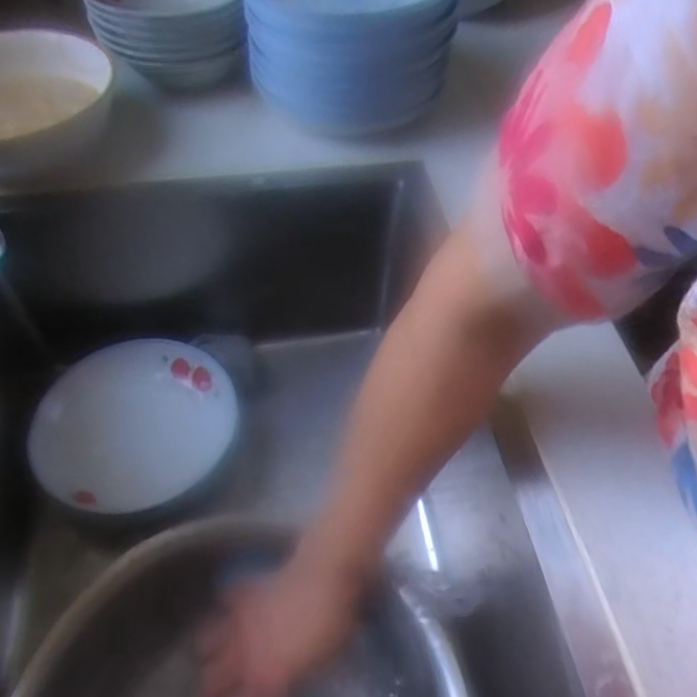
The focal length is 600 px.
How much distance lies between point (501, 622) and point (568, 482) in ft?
0.526

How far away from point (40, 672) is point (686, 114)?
0.427m

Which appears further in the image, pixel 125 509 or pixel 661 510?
pixel 125 509

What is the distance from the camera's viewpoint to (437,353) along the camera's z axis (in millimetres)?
289

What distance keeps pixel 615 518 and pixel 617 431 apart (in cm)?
5.4

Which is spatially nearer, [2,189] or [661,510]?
[661,510]

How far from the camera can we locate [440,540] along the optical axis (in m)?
0.469

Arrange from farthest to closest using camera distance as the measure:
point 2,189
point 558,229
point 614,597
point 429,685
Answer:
point 2,189 > point 429,685 > point 614,597 > point 558,229

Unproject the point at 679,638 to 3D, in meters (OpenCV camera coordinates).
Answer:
(0.162, 0.142, 0.296)

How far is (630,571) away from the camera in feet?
1.037

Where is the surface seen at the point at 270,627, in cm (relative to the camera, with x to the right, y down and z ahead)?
(-5.1, 18.2, 39.6)

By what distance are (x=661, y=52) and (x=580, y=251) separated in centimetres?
6.9

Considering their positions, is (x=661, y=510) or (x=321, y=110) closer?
(x=661, y=510)

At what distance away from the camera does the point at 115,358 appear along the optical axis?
1.825 ft

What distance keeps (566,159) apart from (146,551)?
363 millimetres

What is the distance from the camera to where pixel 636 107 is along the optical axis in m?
0.184

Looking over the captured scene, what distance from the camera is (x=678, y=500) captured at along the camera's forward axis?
0.335 meters

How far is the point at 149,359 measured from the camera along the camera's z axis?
1.872 feet

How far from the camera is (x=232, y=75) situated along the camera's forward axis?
1.831 feet

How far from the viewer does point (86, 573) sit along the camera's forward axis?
0.506 meters

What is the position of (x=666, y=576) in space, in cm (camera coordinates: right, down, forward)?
(16.5, 11.8, 31.4)

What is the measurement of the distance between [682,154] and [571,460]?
0.216 metres

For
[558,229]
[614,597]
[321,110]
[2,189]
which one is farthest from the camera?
[321,110]
